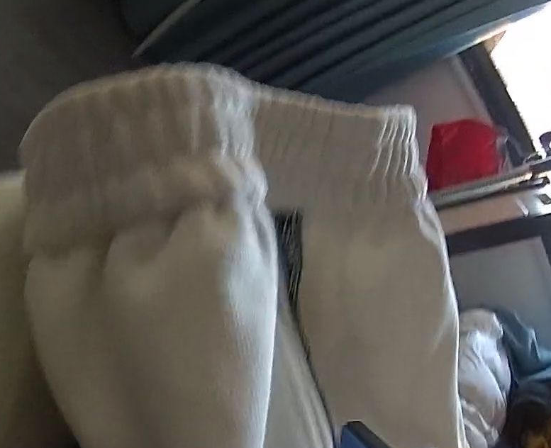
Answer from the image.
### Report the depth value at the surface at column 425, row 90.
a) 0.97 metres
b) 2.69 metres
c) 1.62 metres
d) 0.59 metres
c) 1.62 metres

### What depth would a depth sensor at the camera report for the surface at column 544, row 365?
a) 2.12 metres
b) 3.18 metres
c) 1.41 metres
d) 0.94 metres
c) 1.41 metres

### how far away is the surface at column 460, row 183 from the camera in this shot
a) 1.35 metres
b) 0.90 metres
a) 1.35 metres

